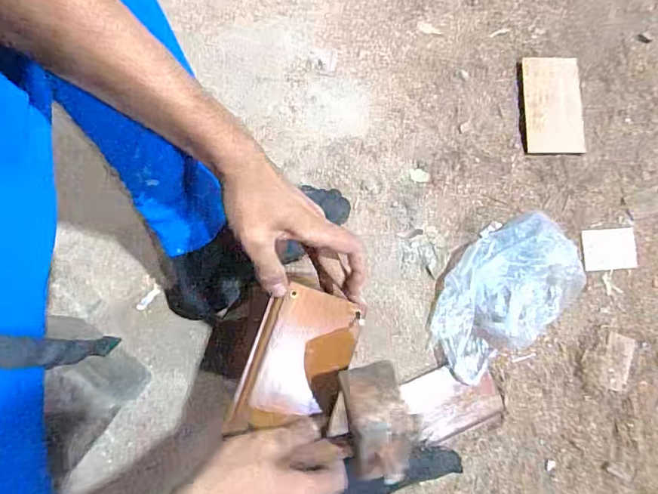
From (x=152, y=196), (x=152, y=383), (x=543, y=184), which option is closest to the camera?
(x=152, y=196)

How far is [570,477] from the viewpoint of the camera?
0.615 m

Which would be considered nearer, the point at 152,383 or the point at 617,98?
the point at 152,383

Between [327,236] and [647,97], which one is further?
[647,97]

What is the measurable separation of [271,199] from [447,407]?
15.68 inches

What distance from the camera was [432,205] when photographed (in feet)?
2.231

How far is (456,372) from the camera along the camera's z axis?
0.618 meters

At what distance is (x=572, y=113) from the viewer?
0.705 m

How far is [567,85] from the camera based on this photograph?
70.8cm

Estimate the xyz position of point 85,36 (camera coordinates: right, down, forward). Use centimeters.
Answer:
(-14.4, -12.4, 27.7)

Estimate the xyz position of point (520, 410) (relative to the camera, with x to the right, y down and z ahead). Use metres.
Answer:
(0.256, 0.218, 0.627)

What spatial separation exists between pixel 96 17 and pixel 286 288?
23.4 cm

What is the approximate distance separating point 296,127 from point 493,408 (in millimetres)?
470

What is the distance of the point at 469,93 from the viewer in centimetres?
72.1

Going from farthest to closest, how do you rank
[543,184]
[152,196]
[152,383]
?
[543,184] → [152,383] → [152,196]

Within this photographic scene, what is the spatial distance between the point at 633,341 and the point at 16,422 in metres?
0.717

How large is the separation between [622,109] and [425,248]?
389 mm

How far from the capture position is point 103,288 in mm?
624

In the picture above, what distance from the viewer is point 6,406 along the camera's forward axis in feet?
1.082

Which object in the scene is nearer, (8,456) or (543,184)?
(8,456)

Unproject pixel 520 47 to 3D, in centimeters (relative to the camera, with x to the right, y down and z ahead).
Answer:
(30.2, -31.6, 74.2)

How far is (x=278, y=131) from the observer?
2.188ft

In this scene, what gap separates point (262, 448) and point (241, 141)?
23.2 cm
